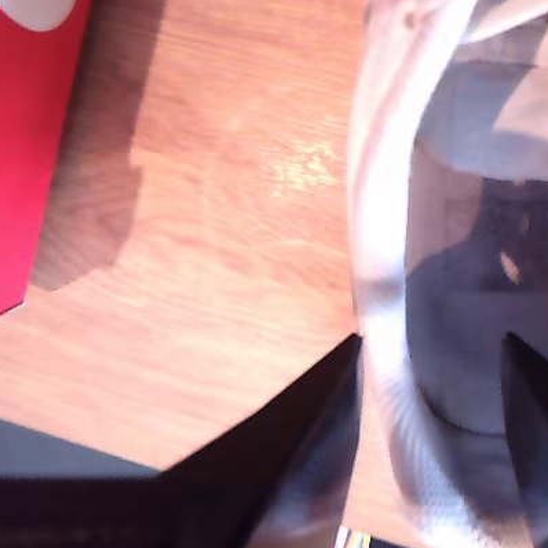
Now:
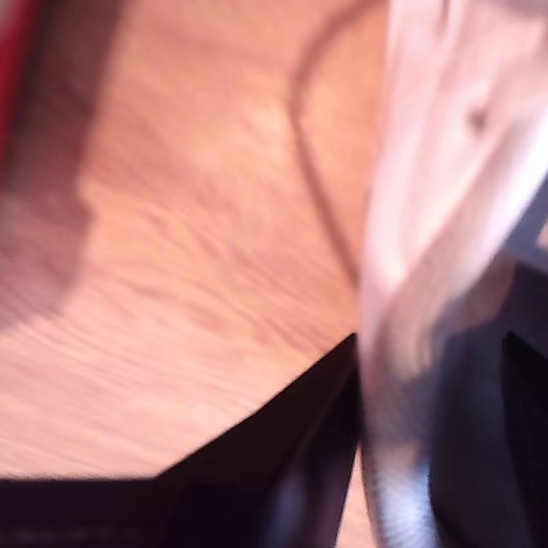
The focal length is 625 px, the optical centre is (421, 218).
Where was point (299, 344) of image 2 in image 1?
[312, 281]
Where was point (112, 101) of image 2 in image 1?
[154, 79]
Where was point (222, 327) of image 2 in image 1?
[248, 269]
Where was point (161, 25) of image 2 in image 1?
[193, 14]
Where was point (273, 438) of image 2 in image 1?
on the gripper
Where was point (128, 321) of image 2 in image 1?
[170, 268]
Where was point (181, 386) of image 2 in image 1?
[214, 323]
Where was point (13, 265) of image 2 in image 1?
[74, 224]
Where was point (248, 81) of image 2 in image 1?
[263, 57]
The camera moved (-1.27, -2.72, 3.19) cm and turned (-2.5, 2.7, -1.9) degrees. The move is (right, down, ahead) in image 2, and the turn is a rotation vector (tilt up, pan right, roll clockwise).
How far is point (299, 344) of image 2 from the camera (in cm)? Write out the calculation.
Same point in image 1: (312, 281)
Lens distortion: small
With the camera's turn undone = (312, 281) rotated by (2.5, -2.7, 1.9) degrees = (280, 250)
Shift in y = 250 - 344 = -94 px
Pixels from centre = 250 - 218 = 32 px
Depth = (focal length × move down - pixels from centre × move ahead) / shift = (625 × (-2.72) - 32 × 3.19) / (-94) = (-1700 - 102.08) / (-94) = -1802.08 / (-94) = 19.2 cm
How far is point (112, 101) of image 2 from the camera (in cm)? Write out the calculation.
Same point in image 1: (154, 79)
Lens distortion: small
With the camera's turn undone = (154, 79) rotated by (2.5, -2.7, 1.9) degrees = (121, 37)
Shift in y = 37 - 101 = -64 px
Pixels from centre = 37 - 218 = -181 px
Depth = (focal length × move down - pixels from centre × move ahead) / shift = (625 × (-2.72) - (-181) × 3.19) / (-64) = (-1700 - (-577.39)) / (-64) = -1122.61 / (-64) = 17.5 cm
